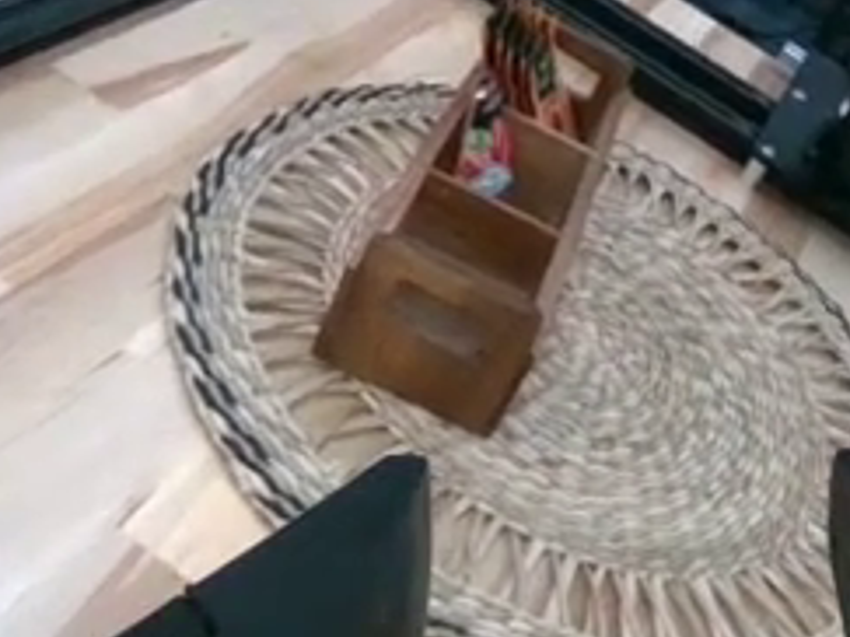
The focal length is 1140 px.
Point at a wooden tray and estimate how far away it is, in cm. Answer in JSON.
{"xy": [445, 295], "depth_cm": 42.3}
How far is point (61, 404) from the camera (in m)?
0.391
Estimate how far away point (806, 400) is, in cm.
57.1
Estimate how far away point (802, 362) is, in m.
0.595
